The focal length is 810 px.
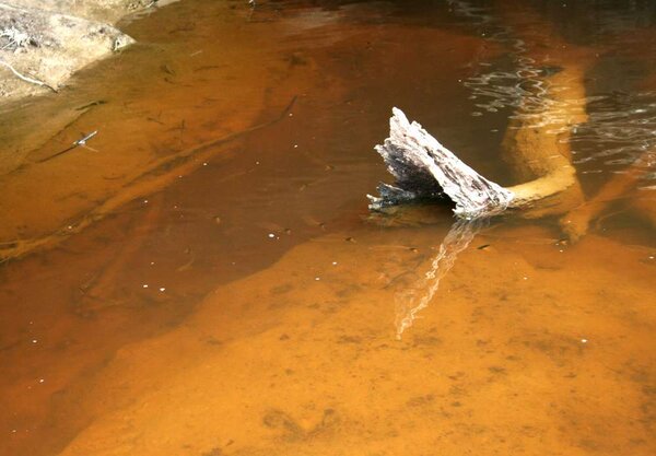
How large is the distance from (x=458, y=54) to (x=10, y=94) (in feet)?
13.7

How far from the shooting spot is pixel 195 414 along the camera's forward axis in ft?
11.4

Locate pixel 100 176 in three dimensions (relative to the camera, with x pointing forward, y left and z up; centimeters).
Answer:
(580, 163, 37)

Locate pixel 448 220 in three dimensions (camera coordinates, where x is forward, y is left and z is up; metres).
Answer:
(4.89, -0.73, 0.05)

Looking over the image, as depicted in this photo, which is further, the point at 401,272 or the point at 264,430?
the point at 401,272

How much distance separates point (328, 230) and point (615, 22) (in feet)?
16.8

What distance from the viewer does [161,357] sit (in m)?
3.87

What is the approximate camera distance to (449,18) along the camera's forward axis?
8.97m

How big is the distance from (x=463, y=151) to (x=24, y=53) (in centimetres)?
448

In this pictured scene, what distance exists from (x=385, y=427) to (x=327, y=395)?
1.05ft

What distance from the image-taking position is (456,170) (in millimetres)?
4742

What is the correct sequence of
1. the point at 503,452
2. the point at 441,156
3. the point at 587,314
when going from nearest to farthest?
the point at 503,452, the point at 587,314, the point at 441,156

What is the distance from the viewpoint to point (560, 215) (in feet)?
15.8

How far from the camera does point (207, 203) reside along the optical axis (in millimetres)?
5289

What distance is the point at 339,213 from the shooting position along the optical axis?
5.05 metres

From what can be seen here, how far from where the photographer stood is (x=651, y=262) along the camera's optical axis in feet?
14.0

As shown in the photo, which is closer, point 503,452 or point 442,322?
point 503,452

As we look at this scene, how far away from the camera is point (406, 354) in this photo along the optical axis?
3.73m

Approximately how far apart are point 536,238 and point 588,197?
25.4 inches

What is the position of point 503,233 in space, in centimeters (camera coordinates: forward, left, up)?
(470, -102, -3)

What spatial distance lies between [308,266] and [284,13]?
5.73m

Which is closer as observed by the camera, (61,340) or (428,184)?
(61,340)

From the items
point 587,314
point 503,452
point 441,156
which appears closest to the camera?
point 503,452
